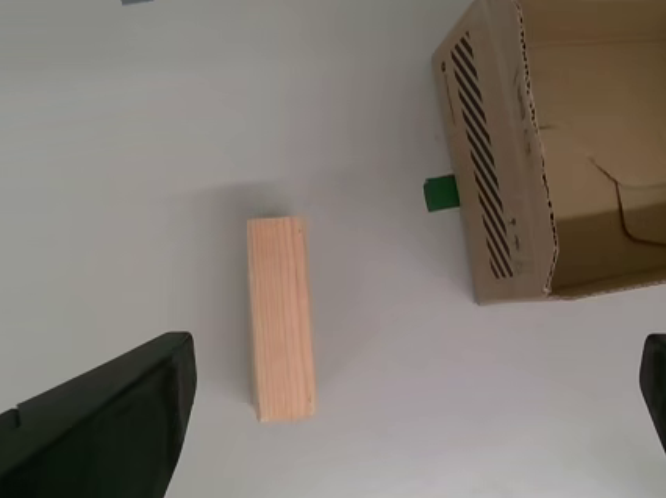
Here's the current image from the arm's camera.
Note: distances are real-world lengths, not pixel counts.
(1) Tell me the distance between point <189, 395> and point <640, 2>.
Solution: I get 0.460 meters.
(2) nearer the camera? point <305, 369> or point <316, 303>
Solution: Point <305, 369>, by the look of it.
(3) Which sits further from the lens, point <640, 2> or point <189, 395>?
Solution: It would be point <640, 2>.
(4) For this image, determine the depth of point <426, 478>.
Solution: Looks like 0.445 meters.
